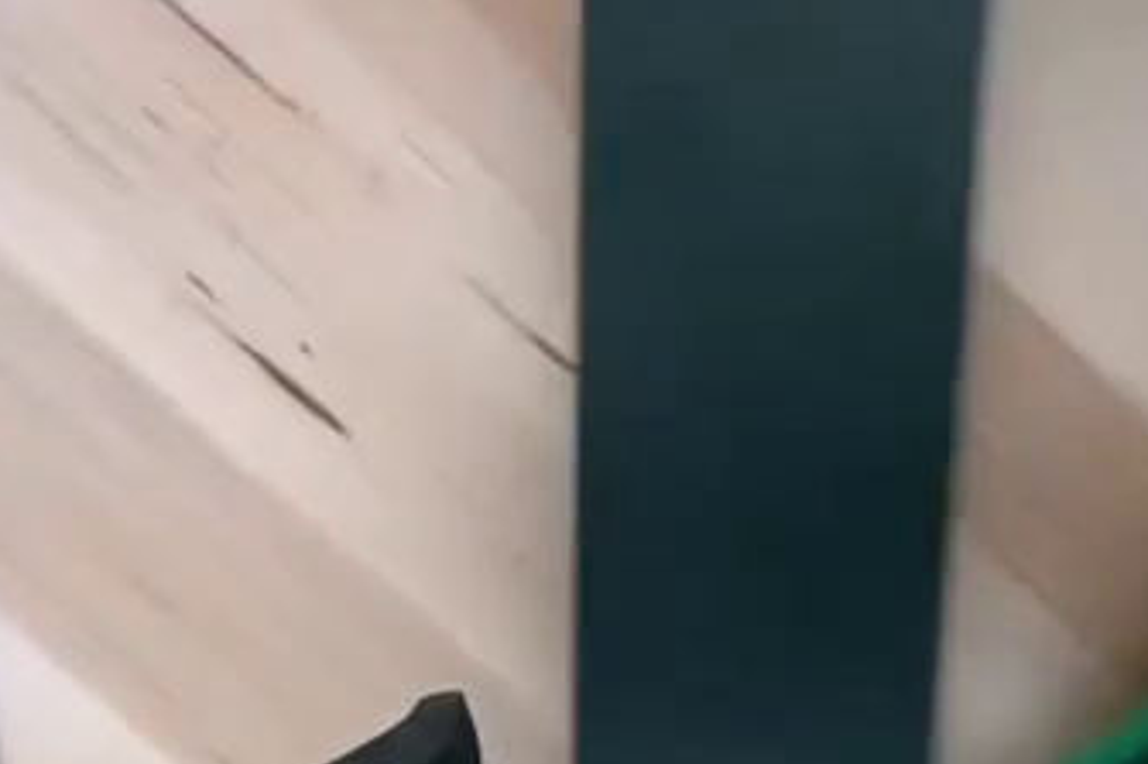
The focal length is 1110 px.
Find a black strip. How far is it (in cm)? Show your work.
Position in the image: (779, 22)
Opposite edges: (580, 528), (943, 533)
Apparent size = √((943 - 580)² + (533 - 528)²) = 363 px
Real size ≈ 5.0 cm
Depth = focal length × real size / apparent size = 1110 × 5.0 / 363 = 15.3 cm
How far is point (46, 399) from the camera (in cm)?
15.6
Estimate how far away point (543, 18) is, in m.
0.143
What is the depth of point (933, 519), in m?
0.150
